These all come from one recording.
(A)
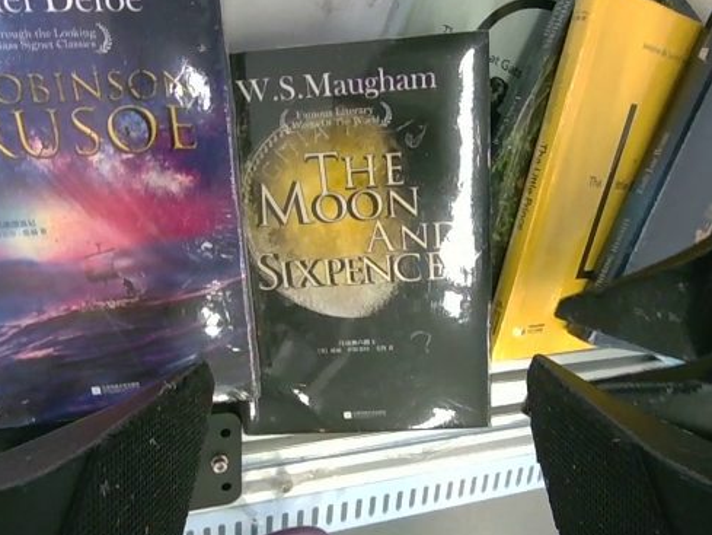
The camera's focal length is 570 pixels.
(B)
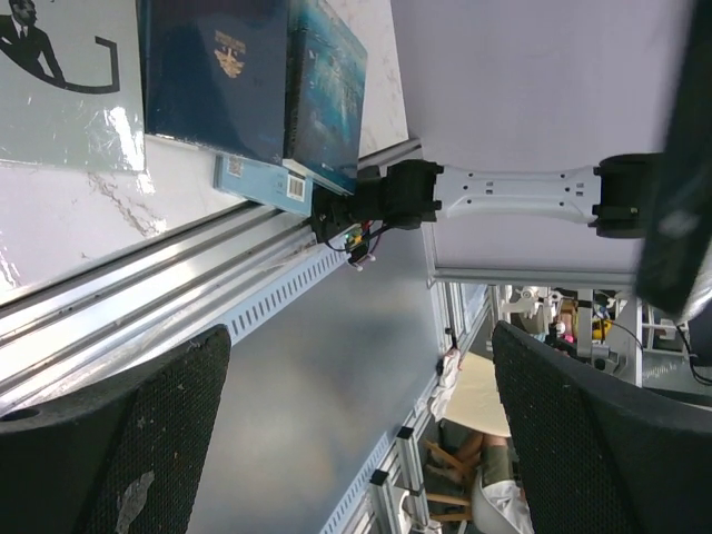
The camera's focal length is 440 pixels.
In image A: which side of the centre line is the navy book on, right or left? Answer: Left
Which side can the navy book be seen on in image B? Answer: Left
